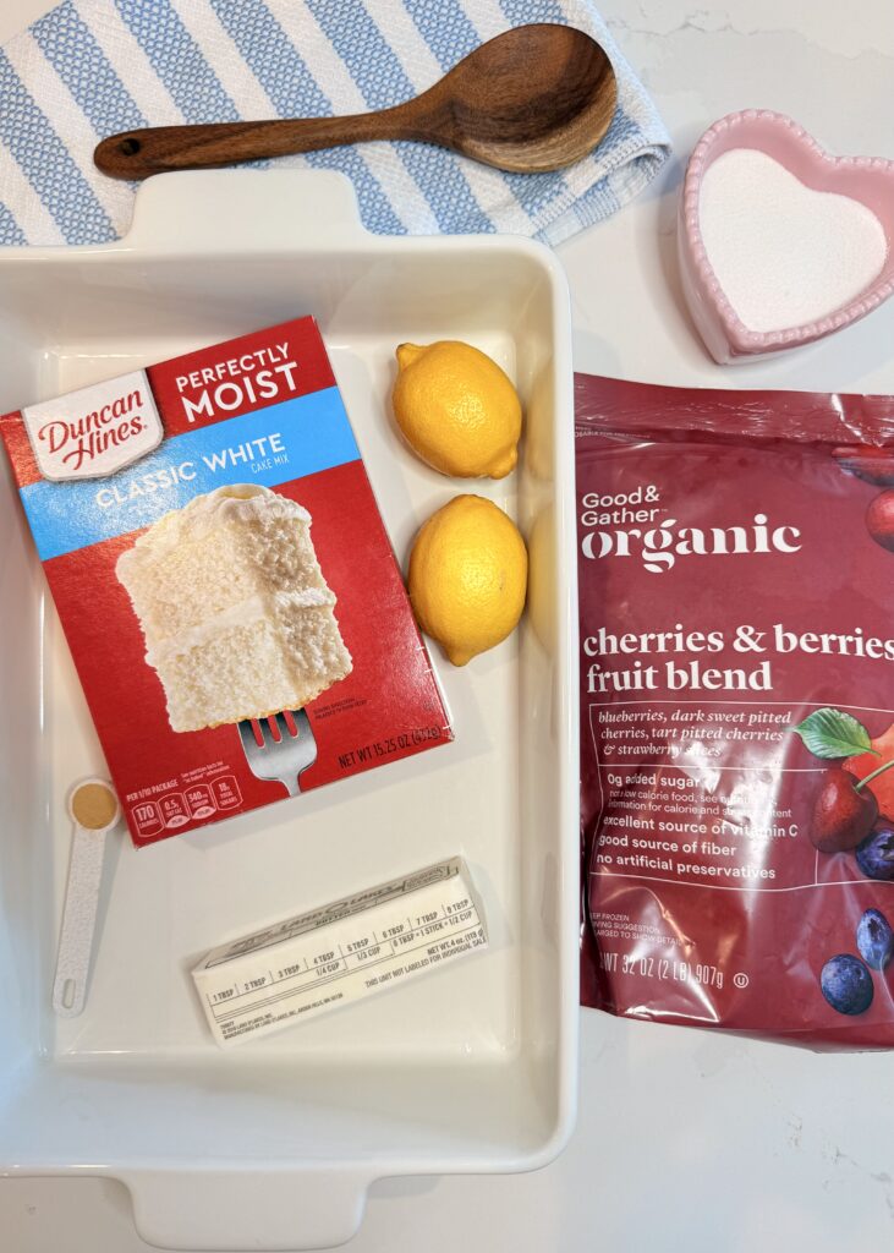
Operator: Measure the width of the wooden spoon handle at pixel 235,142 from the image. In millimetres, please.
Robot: 17 millimetres
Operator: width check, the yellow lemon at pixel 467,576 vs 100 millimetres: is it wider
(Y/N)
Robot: N
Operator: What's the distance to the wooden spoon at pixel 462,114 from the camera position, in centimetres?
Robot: 52.2 centimetres
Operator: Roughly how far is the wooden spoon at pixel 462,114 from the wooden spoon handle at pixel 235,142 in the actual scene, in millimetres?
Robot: 98 millimetres
